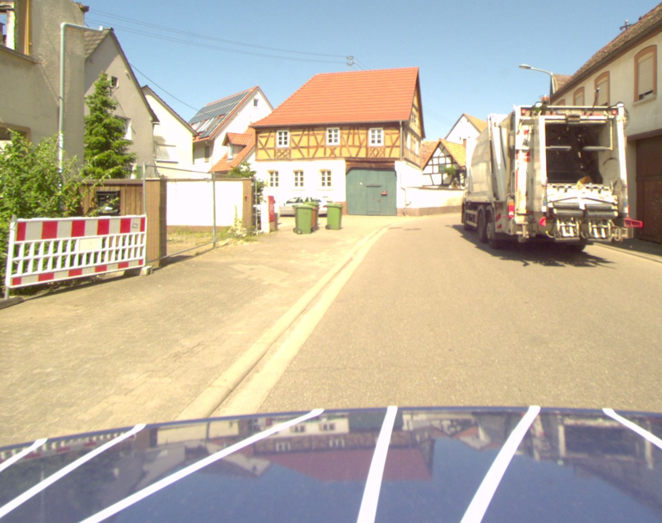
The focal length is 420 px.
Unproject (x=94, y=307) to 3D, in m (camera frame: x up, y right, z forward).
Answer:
(-0.59, -3.29, 6.77)

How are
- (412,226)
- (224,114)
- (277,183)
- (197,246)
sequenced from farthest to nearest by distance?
(224,114), (277,183), (412,226), (197,246)

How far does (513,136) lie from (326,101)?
2383cm

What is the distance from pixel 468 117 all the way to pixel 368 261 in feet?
108

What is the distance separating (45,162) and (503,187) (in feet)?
29.2

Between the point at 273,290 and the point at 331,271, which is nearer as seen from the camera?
the point at 273,290

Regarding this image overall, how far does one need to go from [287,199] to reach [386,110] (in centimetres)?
957

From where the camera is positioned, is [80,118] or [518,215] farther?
[80,118]

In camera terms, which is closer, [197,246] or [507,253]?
[507,253]

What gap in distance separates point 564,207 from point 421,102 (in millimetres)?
27065

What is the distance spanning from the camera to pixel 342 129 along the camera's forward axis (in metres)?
28.5

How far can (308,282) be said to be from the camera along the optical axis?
8.37m

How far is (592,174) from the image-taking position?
8421mm

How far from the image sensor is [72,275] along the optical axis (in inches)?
294

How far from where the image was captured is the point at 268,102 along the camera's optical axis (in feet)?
142

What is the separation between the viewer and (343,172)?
29.0m

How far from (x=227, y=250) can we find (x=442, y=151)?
26452mm

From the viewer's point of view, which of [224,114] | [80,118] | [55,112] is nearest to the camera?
[55,112]

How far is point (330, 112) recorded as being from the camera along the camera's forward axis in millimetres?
29420

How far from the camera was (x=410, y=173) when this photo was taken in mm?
28697

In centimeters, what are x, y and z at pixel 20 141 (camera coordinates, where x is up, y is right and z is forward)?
(208, -513, 774)

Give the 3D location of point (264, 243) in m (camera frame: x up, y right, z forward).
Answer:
(0.60, -1.93, 13.61)

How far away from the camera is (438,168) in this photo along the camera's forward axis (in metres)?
34.5
